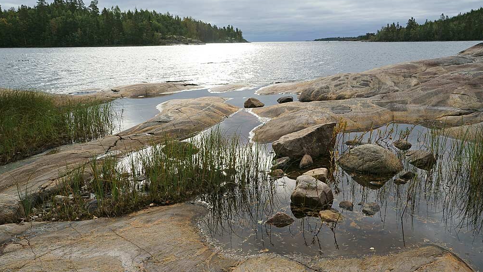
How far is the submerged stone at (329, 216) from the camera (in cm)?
487.1
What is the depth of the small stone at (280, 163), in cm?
720.3
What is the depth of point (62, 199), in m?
5.445
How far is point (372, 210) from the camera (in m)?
5.082
